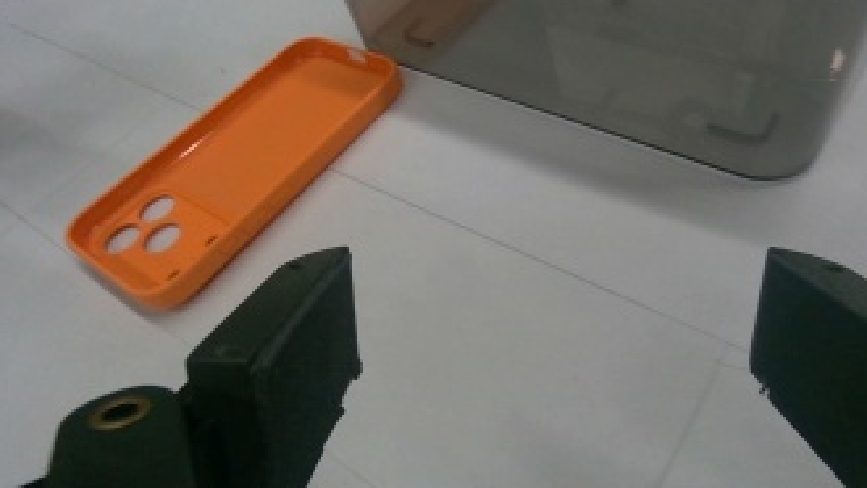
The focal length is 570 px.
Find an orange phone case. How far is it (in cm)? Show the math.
Position in the image: (174, 221)
Edge pixels: (110, 279), (350, 48)
Apparent size = √((350 − 110)² + (279 − 48)²) = 333 px
Real size ≈ 15.4 cm
Distance from the camera = focal length × real size ÷ apparent size = 570 × 15.4 ÷ 333 = 26.4 cm
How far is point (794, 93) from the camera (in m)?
0.174
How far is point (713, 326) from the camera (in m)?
0.181
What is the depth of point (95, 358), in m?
0.216
